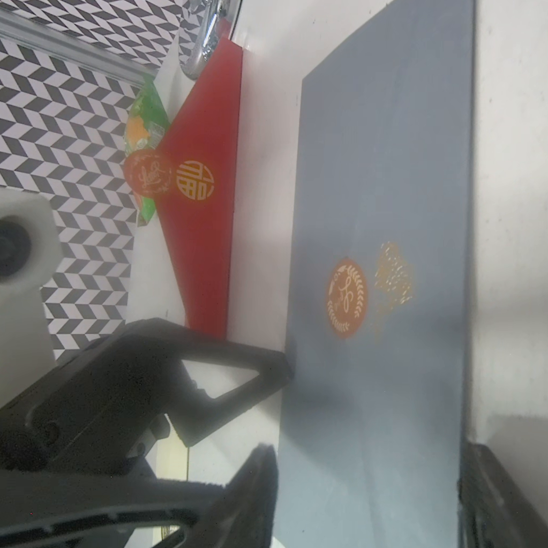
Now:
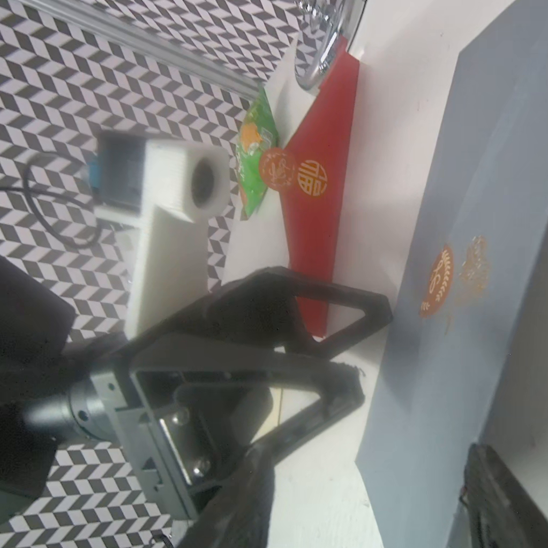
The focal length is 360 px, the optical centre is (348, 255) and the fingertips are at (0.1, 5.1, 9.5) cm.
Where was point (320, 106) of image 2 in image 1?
[197, 100]
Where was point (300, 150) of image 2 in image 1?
[177, 150]
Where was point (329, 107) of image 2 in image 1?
[208, 101]
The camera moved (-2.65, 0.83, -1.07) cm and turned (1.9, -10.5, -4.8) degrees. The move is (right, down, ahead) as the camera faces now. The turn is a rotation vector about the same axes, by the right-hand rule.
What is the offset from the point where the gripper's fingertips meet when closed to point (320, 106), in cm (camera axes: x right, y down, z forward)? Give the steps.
In image 1: (197, 100)
Lens distortion: small
Corrected for the turn = (197, 100) rotated by (-1.9, 10.5, 4.8) degrees = (283, 113)
Parallax in x = 283 - 320 = -37 px
Pixels from centre = 283 - 348 = -65 px
Depth = (focal length × move right - pixels from centre × move ahead) / parallax = (360 × (-2.65) - (-65) × (-1.07)) / (-37) = (-954 - 69.55) / (-37) = -1023.55 / (-37) = 27.7 cm
Right of the camera ≈ -2.1 cm
Down from the camera ≈ -10.7 cm
Offset = (right, down, depth) - fingertips = (-2.1, -10.7, 27.7) - (0.1, 5.1, 9.5) = (-2.2, -15.8, 18.2) cm
Would the fingertips close on that exact spot? no
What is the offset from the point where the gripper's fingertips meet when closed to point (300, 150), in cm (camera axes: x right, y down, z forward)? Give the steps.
In image 1: (177, 150)
Lens distortion: small
Corrected for the turn = (177, 150) rotated by (-1.9, 10.5, 4.8) degrees = (261, 159)
Parallax in x = 261 - 300 = -39 px
Pixels from centre = 261 - 348 = -87 px
Depth = (focal length × move right - pixels from centre × move ahead) / parallax = (360 × (-2.65) - (-87) × (-1.07)) / (-39) = (-954 - 93.09) / (-39) = -1047.09 / (-39) = 26.8 cm
Right of the camera ≈ -3.6 cm
Down from the camera ≈ -7.4 cm
Offset = (right, down, depth) - fingertips = (-3.6, -7.4, 26.8) - (0.1, 5.1, 9.5) = (-3.7, -12.5, 17.3) cm
Would the fingertips close on that exact spot? no
